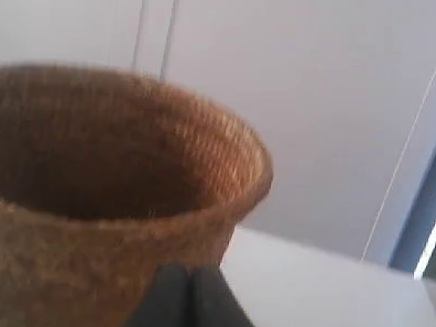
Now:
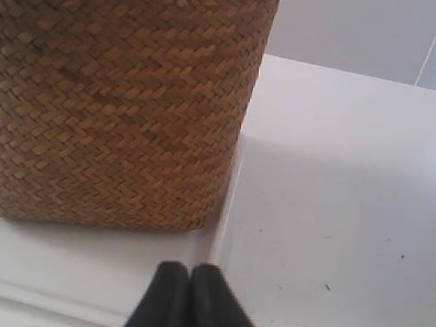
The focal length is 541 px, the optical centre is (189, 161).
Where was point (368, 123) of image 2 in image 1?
[314, 313]
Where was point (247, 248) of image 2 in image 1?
out of view
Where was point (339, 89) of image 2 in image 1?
[291, 273]
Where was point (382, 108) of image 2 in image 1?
[328, 295]
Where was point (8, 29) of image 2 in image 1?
[7, 310]
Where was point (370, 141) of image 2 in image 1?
out of view
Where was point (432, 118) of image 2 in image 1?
[371, 305]
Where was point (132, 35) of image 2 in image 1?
[103, 315]
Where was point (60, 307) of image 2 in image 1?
out of view
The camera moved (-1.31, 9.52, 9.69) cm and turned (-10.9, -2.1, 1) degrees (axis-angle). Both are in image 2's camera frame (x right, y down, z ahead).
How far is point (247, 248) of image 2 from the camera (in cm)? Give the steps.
Same point in image 1: out of view, so can't triangulate
Estimated depth ≈ 39.3 cm
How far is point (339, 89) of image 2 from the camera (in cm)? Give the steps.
Same point in image 1: (291, 273)
Lens distortion: small
Corrected for the turn = (291, 273) rotated by (10.9, 2.1, -1) degrees = (310, 167)
Parallax in y = 167 - 89 = 78 px
Pixels from centre = 167 - 161 = 6 px
Depth = (focal length × move down - pixels from centre × move ahead) / parallax = (541 × 9.52 - 6 × 9.69) / 78 = (5150.32 - 58.14) / 78 = 5092.18 / 78 = 65.3 cm
